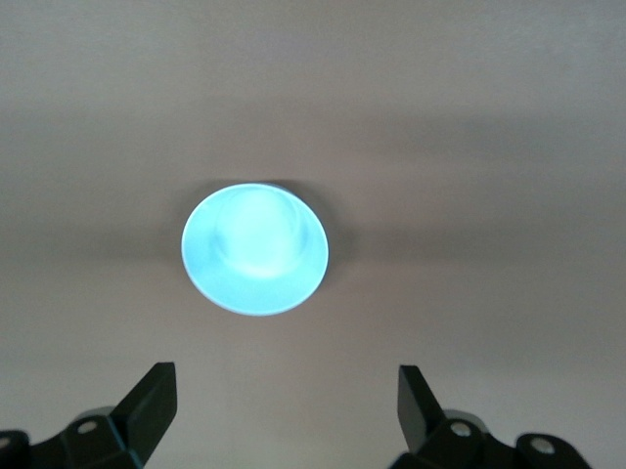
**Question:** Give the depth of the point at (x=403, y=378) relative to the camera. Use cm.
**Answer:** 13.8 centimeters

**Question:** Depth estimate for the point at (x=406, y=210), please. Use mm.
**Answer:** 345 millimeters

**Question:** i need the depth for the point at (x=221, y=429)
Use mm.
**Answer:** 453 millimeters

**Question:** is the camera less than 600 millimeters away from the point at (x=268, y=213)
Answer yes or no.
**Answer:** yes

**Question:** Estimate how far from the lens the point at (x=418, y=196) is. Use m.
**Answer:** 0.340 meters

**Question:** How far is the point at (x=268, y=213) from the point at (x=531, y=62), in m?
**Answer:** 0.248 meters

